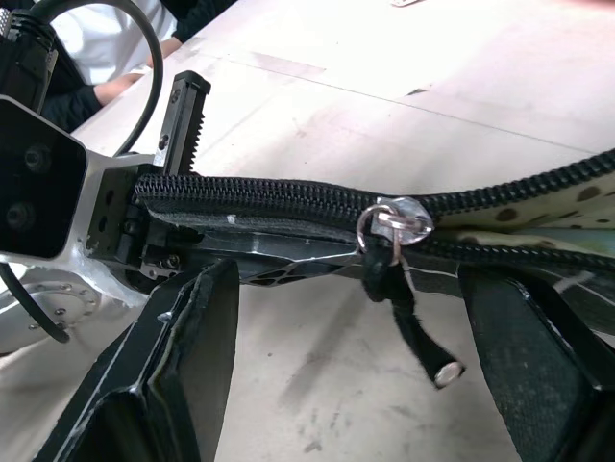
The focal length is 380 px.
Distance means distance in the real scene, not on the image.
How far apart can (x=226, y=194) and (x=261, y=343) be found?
0.435ft

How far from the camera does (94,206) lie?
0.13 meters

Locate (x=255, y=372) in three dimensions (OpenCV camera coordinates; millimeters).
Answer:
(-25, 74, 197)

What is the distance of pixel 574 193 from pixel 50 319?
24.8 centimetres

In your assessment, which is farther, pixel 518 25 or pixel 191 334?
pixel 518 25

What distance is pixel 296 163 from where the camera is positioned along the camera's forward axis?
29.0cm

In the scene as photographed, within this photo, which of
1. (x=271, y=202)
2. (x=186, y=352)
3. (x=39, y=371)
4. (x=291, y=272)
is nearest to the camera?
(x=186, y=352)

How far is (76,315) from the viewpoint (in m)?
0.23

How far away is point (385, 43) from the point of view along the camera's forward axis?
34.5cm

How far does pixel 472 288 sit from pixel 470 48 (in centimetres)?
26.9

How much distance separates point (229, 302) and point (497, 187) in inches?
2.48

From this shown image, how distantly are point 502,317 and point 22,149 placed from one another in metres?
0.14

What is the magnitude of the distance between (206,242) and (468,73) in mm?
244

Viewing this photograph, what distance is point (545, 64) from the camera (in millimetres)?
252

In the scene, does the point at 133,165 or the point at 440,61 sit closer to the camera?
the point at 133,165

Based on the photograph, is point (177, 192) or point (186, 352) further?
point (177, 192)

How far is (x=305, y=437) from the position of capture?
170 millimetres

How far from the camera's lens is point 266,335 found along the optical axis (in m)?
0.21

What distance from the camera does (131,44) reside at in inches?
32.31

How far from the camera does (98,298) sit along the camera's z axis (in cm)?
23.9

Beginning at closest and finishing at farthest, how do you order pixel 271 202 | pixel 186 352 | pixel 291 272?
1. pixel 186 352
2. pixel 271 202
3. pixel 291 272

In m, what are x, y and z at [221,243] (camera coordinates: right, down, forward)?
(-0.026, 0.004, 0.123)

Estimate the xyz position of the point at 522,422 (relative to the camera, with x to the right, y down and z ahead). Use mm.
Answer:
(41, 36, 71)
